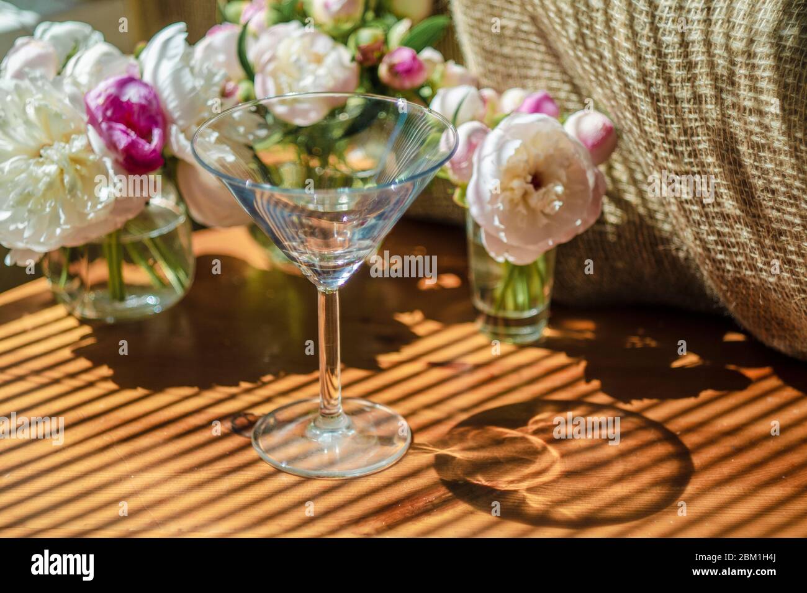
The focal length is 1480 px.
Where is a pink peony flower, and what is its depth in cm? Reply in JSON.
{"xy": [532, 187], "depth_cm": 70.5}
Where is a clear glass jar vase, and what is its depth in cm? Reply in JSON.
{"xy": [128, 266], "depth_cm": 79.4}
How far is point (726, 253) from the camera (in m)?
0.72
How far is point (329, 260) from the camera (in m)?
0.65
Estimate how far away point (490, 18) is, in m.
0.78
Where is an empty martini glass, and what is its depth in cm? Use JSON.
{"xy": [328, 238], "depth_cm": 63.3}
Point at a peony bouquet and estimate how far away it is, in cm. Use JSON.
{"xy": [522, 190], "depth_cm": 70.6}
